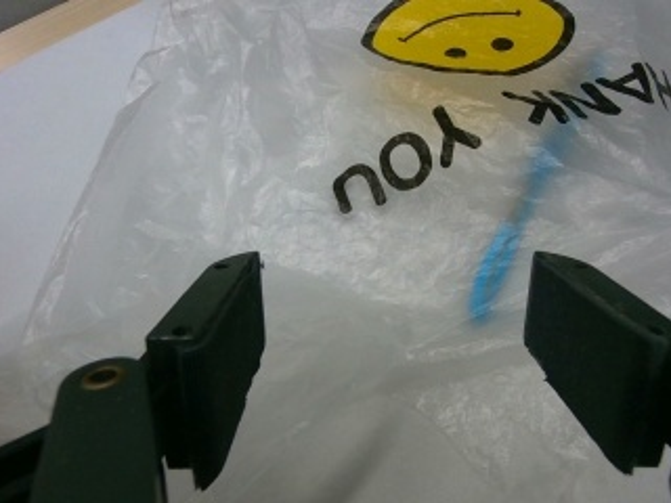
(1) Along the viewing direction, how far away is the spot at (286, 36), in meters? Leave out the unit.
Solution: 0.280
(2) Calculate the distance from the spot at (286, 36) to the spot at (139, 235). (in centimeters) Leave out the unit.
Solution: 14.8
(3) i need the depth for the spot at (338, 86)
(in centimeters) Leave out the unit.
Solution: 26.6
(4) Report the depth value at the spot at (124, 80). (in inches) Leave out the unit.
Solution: 12.1
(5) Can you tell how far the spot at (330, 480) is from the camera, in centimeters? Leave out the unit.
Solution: 16.4
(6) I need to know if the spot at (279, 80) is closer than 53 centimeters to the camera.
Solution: Yes.
